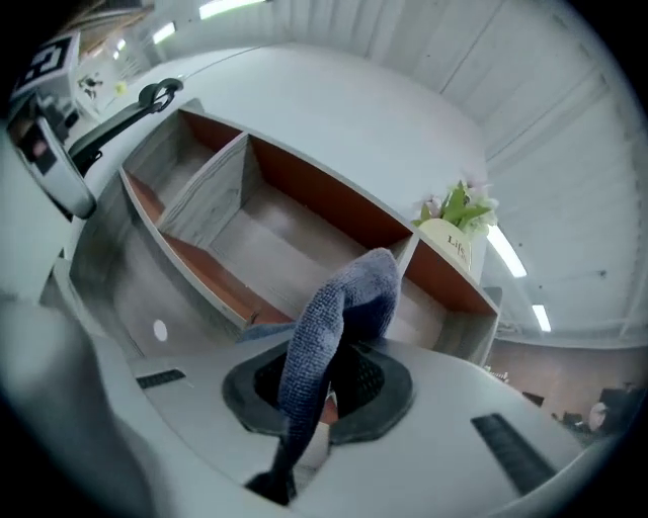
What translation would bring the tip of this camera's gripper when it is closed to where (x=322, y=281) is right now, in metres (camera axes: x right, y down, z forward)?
(0.002, 0.000, 0.191)

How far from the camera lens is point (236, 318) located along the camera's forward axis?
0.145m

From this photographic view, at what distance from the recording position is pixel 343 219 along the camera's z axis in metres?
0.274

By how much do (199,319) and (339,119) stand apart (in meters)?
0.662

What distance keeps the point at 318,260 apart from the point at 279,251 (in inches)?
3.13

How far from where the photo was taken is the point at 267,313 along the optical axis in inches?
8.76

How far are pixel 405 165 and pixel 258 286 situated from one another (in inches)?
19.98

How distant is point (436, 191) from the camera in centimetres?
38.6

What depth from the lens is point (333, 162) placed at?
0.355m

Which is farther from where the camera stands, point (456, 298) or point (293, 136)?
point (293, 136)

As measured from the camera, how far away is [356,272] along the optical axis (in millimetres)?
72

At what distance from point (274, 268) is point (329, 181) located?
189 millimetres

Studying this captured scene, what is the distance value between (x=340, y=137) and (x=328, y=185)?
29.5 centimetres

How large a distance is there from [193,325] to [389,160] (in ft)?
2.090

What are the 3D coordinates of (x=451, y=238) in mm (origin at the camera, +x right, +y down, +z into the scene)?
(208, -28, 211)

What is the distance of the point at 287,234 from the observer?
0.309m

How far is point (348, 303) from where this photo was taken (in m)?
0.067

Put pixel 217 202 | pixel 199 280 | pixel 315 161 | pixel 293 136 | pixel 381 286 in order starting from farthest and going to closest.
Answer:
pixel 293 136 → pixel 217 202 → pixel 315 161 → pixel 199 280 → pixel 381 286

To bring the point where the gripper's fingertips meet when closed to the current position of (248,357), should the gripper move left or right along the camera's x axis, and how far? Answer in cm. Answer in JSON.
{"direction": "left", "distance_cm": 2.9}

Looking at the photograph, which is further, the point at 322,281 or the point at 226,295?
the point at 322,281

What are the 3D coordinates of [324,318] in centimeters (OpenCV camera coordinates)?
(0.0, 2.6, 6.1)

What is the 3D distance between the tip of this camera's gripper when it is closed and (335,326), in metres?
0.052

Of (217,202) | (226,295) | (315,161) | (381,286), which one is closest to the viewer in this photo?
(381,286)

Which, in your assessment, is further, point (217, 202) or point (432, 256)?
point (217, 202)

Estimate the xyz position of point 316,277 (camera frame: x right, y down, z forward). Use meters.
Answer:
(-0.017, 0.045, 0.298)

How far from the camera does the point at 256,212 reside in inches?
12.23

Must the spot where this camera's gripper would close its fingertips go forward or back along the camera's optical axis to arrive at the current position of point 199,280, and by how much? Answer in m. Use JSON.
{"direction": "forward", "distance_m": 0.041}
